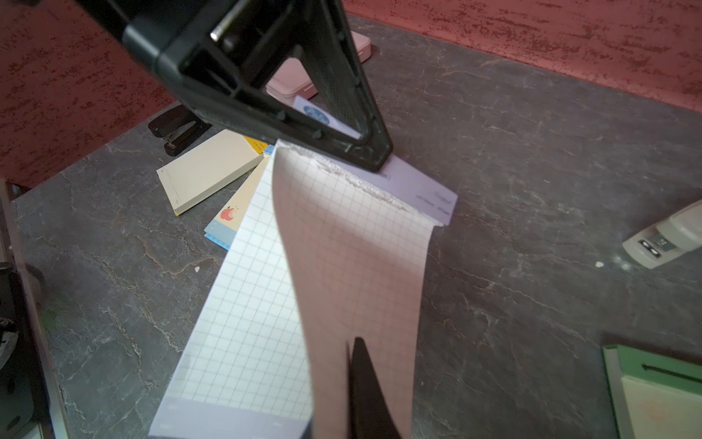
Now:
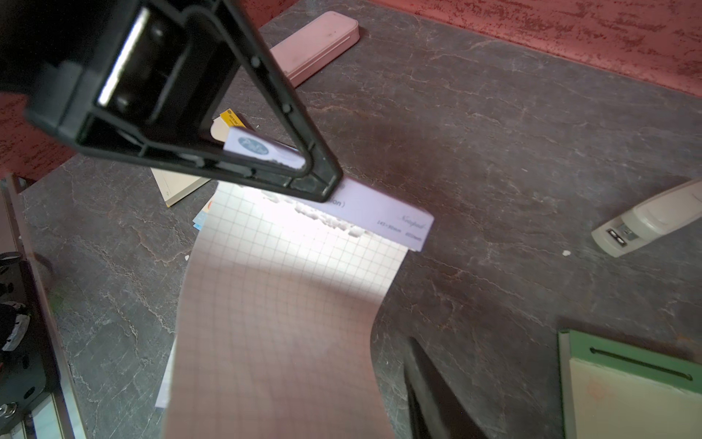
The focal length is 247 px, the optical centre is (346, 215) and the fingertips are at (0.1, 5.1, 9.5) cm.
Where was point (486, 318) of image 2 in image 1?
[524, 332]
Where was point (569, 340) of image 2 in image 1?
[618, 356]
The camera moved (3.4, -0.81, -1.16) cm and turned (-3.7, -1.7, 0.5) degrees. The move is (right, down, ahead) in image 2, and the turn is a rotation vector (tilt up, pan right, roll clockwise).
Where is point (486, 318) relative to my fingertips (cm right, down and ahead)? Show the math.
Same point in image 1: (524, 332)
Lens distortion: small
Corrected for the turn = (524, 332) rotated by (3.7, 1.7, -0.5) degrees = (531, 314)
Parallax in x = 531 - 486 = 45 px
Pixels from centre = 531 - 346 = 185 px
Depth = (focal length · move right - pixels from centre · move ahead) / parallax = (247 · 3.4 - 185 · (-1.16)) / 45 = (839.8 - (-214.6)) / 45 = 1054.4 / 45 = 23.4 cm
Right of the camera ≈ 13.3 cm
Down from the camera ≈ 9.1 cm
From the fingertips = (right, down, depth) - fingertips = (13.3, 9.1, 23.4) - (0.1, 5.1, 9.5) = (13.2, 4.0, 13.9) cm
Is that point where the fingertips would close? no
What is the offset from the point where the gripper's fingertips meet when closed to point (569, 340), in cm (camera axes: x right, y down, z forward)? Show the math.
Same point in image 1: (618, 356)
Lens distortion: small
Corrected for the turn = (618, 356) rotated by (3.7, 1.7, -0.5) degrees = (626, 337)
Parallax in x = 626 - 569 = 57 px
Pixels from centre = 626 - 346 = 280 px
Depth = (focal length · move right - pixels from centre · move ahead) / parallax = (247 · 3.4 - 280 · (-1.16)) / 57 = (839.8 - (-324.8)) / 57 = 1164.6 / 57 = 20.4 cm
Right of the camera ≈ 18.5 cm
Down from the camera ≈ 9.7 cm
From the fingertips = (right, down, depth) - fingertips = (18.5, 9.7, 20.4) - (0.1, 5.1, 9.5) = (18.4, 4.6, 10.9) cm
Is that point where the fingertips would close? no
